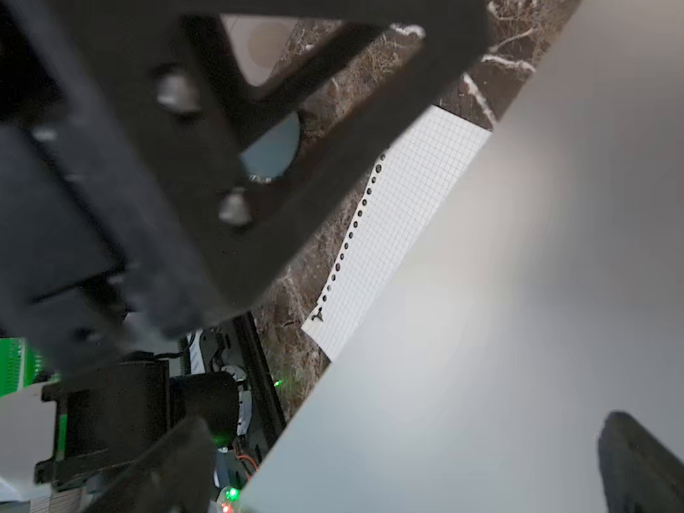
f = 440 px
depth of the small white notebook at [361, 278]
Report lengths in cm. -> 34.4cm.
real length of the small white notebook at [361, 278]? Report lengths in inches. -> 8.3in.
